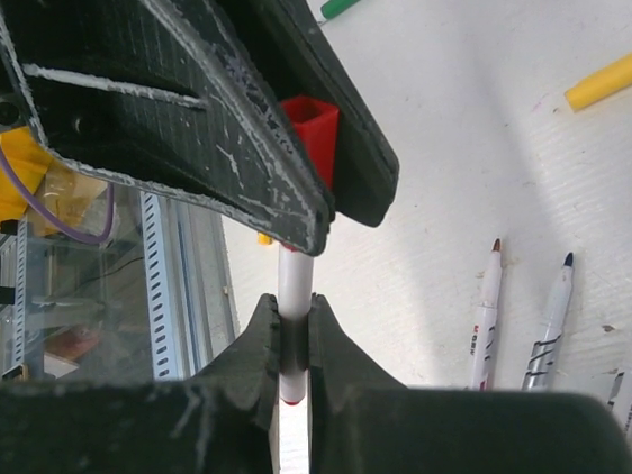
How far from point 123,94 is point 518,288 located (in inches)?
7.87

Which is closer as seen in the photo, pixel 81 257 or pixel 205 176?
pixel 205 176

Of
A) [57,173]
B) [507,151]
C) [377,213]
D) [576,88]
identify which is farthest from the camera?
[57,173]

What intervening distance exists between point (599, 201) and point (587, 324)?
5.8 cm

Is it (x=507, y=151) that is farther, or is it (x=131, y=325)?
(x=131, y=325)

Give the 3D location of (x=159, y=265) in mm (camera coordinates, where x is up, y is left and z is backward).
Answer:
(-29, 156, -429)

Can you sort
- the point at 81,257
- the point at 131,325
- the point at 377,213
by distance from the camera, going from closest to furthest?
1. the point at 377,213
2. the point at 131,325
3. the point at 81,257

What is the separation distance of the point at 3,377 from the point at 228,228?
0.51 metres

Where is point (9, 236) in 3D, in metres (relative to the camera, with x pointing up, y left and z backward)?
(0.001, 0.536, -0.741)

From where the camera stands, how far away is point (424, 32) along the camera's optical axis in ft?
0.94

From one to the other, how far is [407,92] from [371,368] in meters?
0.24

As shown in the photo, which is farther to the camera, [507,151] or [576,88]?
[507,151]

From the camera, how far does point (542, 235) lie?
0.725 ft

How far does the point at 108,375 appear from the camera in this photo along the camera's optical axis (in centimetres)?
47.2

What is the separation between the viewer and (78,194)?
62.1 cm

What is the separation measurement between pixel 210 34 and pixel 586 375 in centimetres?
21.0

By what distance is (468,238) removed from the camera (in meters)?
0.24

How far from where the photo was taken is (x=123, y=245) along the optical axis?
0.50 m

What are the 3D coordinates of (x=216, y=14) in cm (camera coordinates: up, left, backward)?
(4.1, 1.8, -8.1)

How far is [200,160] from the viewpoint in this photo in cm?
9.3

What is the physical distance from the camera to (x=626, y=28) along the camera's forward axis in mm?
216

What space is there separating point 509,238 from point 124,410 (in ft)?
0.75

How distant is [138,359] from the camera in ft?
1.43
